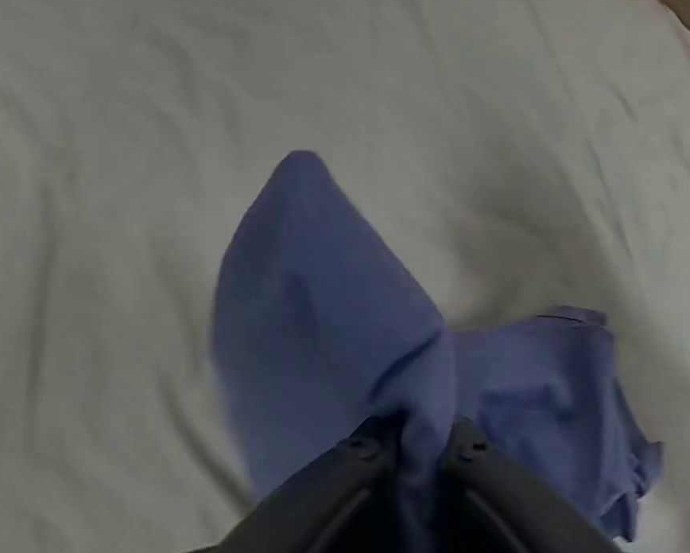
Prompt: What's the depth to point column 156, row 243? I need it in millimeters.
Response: ~322 millimeters.

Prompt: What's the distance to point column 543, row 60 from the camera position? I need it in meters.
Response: ~0.447 meters.

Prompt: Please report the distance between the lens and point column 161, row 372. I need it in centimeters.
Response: ~28.3 centimeters.

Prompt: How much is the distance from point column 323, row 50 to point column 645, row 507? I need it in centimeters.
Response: ~49.8 centimeters.

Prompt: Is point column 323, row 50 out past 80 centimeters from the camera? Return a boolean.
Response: False

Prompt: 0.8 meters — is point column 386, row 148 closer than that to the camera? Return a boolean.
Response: True

